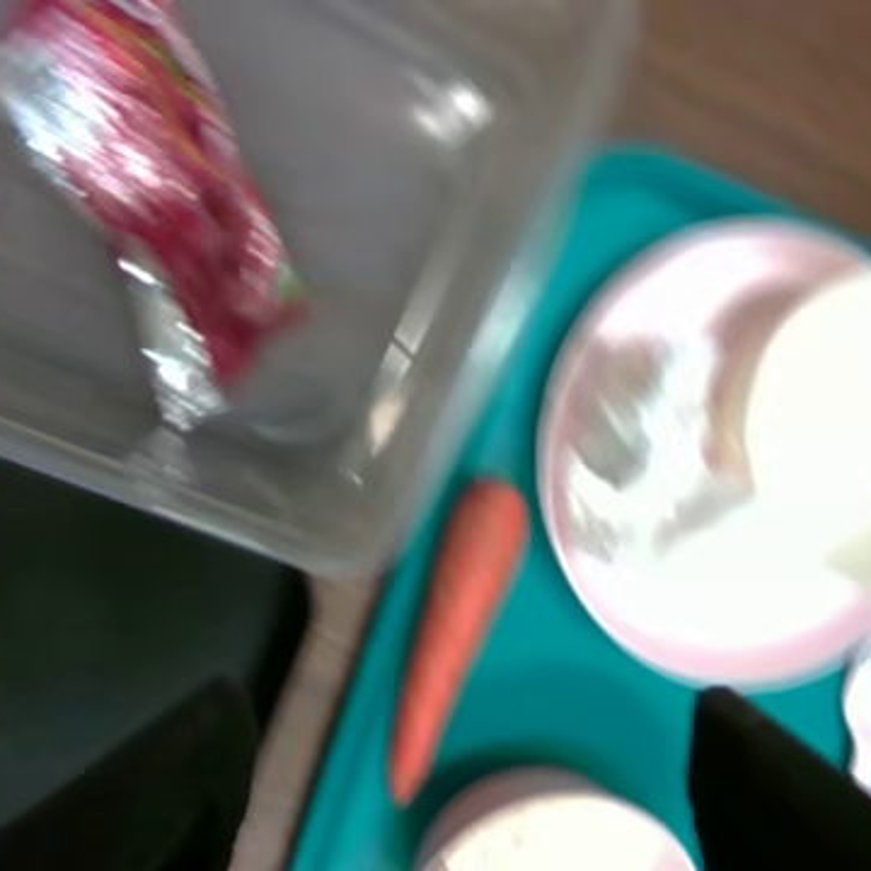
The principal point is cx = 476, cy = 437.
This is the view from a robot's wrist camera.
**Question:** In the camera's frame, with x forward, y right, z down, what is the (x, y, z) position of the carrot in mm?
**Answer:** (291, 2, 42)

